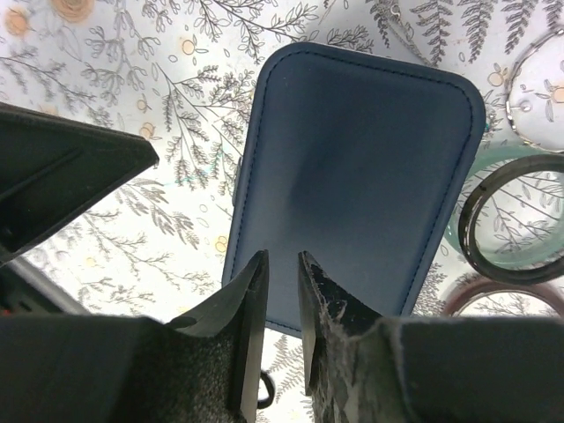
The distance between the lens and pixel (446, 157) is 6.2 inches.
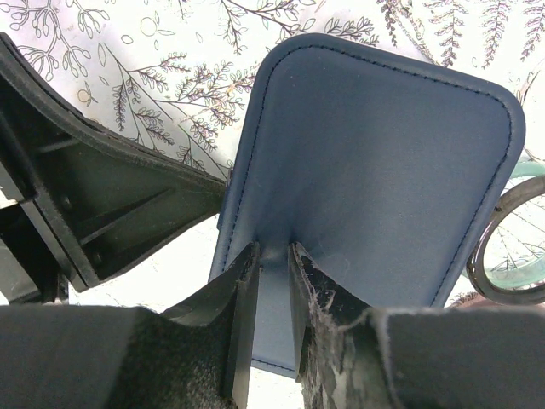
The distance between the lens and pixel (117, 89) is 7.3 inches.
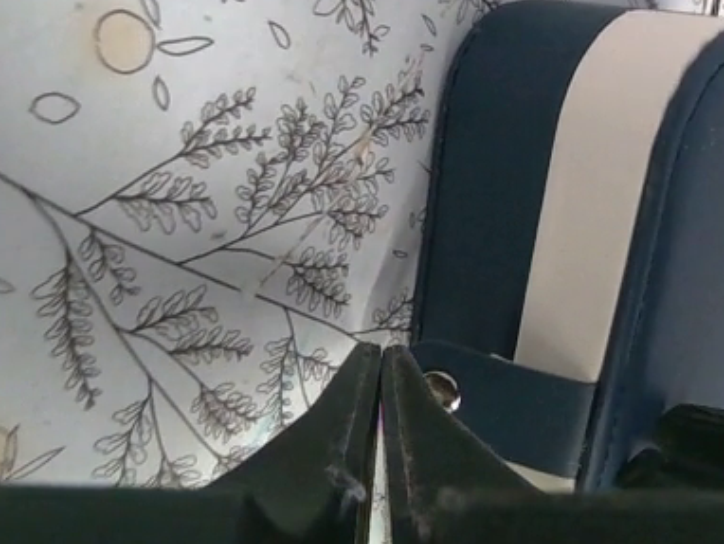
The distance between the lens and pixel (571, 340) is 5.5 inches.
